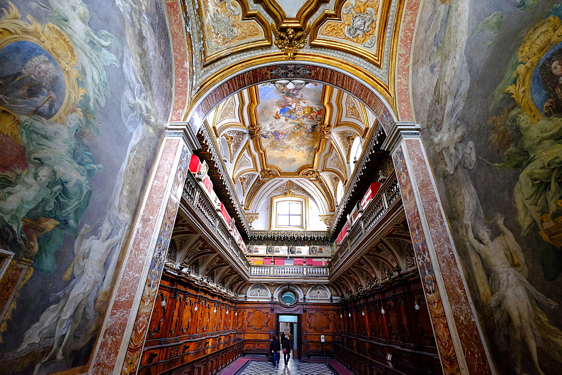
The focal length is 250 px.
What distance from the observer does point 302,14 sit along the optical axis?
6566mm

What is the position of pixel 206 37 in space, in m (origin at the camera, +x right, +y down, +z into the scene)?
(-2.03, -4.08, 6.73)

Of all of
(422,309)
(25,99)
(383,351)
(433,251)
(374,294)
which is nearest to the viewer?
(25,99)

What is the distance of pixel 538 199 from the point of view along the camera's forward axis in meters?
2.54

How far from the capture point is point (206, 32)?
667cm

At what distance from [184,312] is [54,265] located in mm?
6076

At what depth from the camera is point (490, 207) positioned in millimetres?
3309

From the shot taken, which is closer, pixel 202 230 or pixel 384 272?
pixel 202 230

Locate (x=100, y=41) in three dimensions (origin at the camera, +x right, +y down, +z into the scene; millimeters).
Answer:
(-2670, -2161, 3658)

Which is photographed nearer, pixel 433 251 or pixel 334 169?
pixel 433 251

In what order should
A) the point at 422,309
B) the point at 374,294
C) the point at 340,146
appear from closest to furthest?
1. the point at 422,309
2. the point at 374,294
3. the point at 340,146

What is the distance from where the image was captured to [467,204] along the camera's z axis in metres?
3.88

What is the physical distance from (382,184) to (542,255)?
17.1 feet

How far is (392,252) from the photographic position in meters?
7.55

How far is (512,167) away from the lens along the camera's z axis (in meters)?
2.90

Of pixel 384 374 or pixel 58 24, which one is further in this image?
pixel 384 374

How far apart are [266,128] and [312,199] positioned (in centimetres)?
752

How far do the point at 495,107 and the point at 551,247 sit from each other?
5.90 ft

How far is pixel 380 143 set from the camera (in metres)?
8.26

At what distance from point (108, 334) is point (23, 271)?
2008 mm

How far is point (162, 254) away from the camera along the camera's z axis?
491 cm

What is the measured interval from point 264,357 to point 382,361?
8.85 m

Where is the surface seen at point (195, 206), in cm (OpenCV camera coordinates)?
(-235, 52, 677)
